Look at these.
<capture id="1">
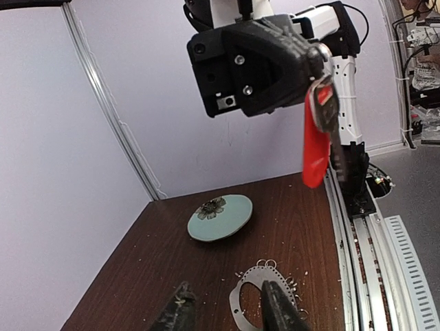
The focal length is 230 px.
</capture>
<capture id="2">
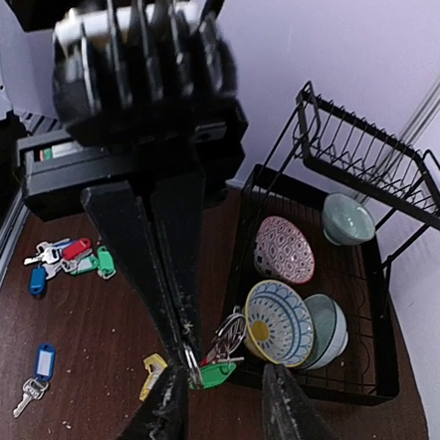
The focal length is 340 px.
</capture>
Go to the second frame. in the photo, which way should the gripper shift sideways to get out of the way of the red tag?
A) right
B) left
A)
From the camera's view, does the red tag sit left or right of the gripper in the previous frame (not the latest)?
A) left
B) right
B)
